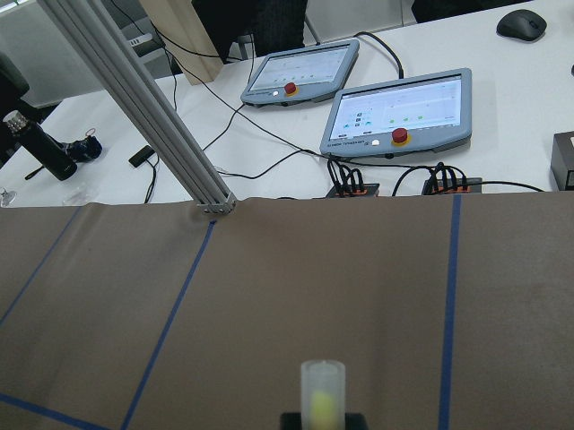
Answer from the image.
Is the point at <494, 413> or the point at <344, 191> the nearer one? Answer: The point at <494, 413> is closer.
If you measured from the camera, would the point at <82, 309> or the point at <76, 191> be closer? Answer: I'd say the point at <82, 309>.
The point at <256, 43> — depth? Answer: Maybe 139.1 centimeters.
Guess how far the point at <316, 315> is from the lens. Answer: I'd say 54.8 centimeters.
